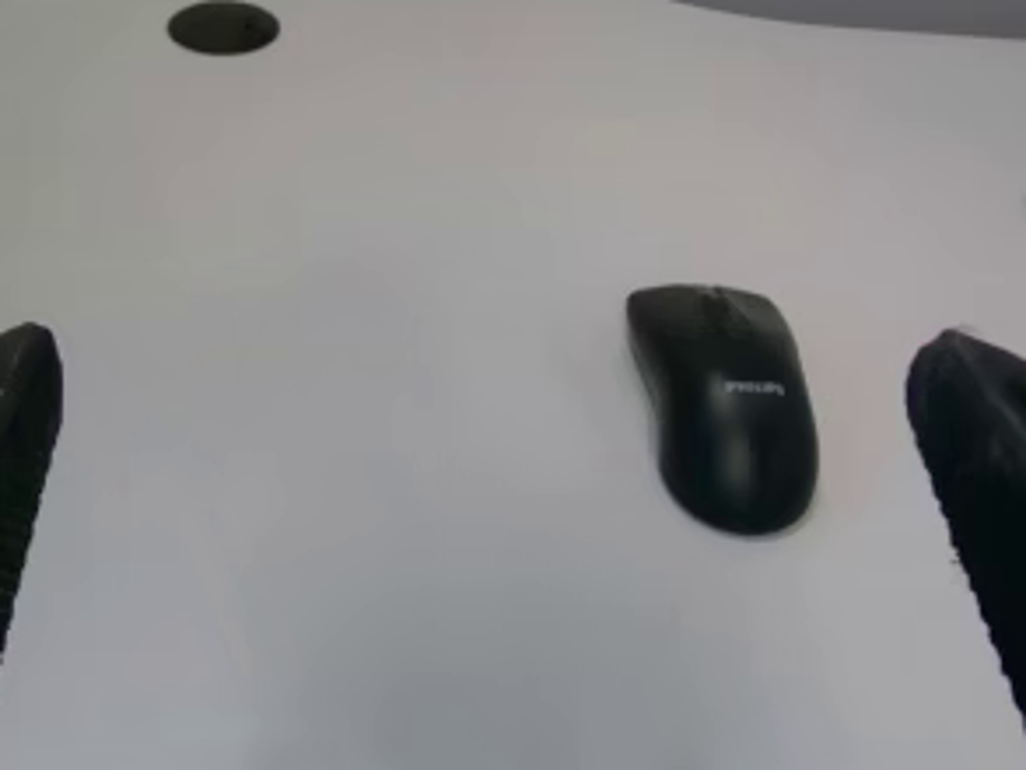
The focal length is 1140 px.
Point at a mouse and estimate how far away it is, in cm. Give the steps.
Position in the image: (726, 400)
Endpoints: (655, 423), (808, 387)
Size in the image = √((808 − 655)² + (423 − 387)²) = 157 px
Actual size ≈ 5.3 cm
Distance from the camera = focal length × actual size ÷ size in the image = 1140 × 5.3 ÷ 157 = 38.5 cm
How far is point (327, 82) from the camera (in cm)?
57.2
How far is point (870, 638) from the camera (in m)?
0.356
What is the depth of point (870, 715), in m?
0.338
